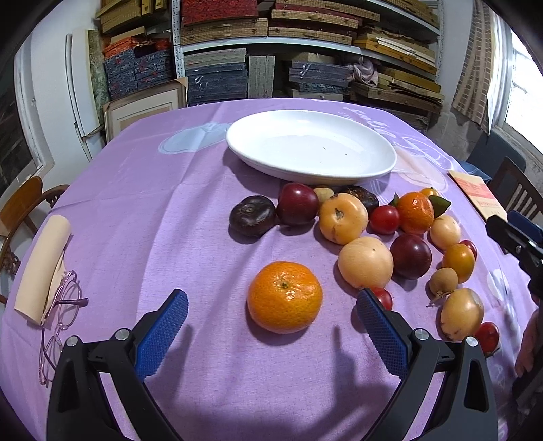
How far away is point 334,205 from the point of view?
173 mm

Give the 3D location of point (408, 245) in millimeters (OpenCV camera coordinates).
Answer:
(110, 12, 143)

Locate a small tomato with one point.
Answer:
(382,299)

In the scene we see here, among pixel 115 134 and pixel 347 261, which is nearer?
pixel 347 261

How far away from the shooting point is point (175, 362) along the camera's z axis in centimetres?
11.3

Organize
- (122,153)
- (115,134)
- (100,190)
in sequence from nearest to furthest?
(100,190), (122,153), (115,134)

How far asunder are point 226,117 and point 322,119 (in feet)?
0.775

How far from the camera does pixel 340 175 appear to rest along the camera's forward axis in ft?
0.651

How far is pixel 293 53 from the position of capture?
1006 millimetres

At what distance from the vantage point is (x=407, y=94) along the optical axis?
3.307 feet

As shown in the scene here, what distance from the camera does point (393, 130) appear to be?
0.450 meters

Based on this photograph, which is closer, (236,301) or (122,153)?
(236,301)

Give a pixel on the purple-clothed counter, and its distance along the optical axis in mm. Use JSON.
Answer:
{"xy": [153, 204], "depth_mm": 228}

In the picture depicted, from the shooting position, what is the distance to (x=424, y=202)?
17.2 cm

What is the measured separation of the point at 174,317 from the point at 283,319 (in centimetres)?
5.9

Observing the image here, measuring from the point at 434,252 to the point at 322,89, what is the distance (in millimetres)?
1341

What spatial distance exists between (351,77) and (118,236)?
1.649 m

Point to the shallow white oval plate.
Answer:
(380,170)

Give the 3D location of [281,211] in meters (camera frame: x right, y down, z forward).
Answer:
(0.008, -0.018, 0.184)

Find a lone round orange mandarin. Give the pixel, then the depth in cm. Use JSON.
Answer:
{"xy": [284, 297], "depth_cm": 11.3}

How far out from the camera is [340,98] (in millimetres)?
1156
